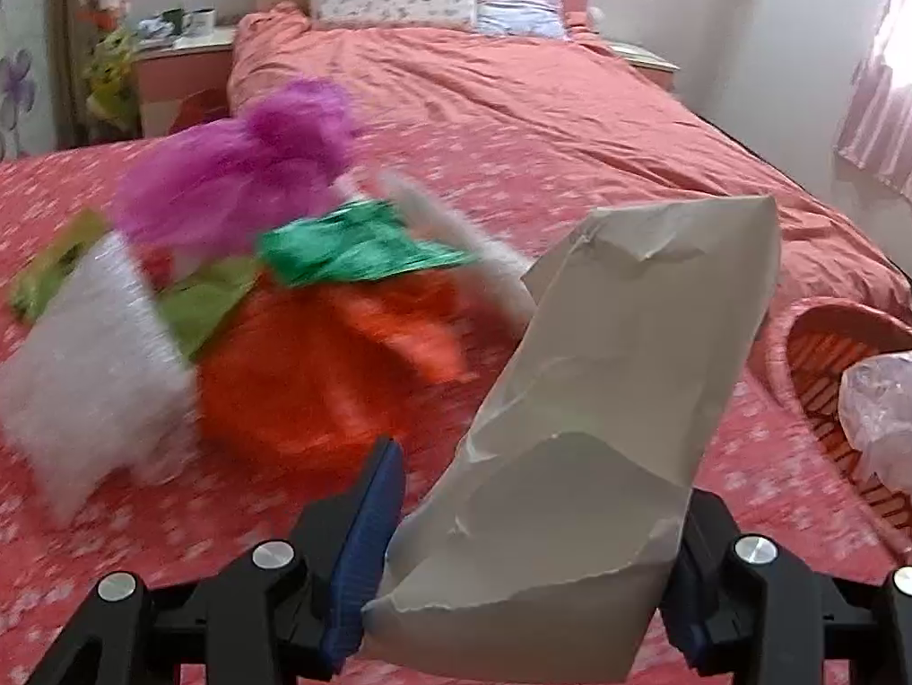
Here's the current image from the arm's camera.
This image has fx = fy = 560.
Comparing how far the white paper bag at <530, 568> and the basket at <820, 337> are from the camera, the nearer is the white paper bag.
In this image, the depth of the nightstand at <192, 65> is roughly 1611 mm.
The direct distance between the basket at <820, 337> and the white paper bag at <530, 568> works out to 453 mm.
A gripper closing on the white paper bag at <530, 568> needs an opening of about 38 mm.
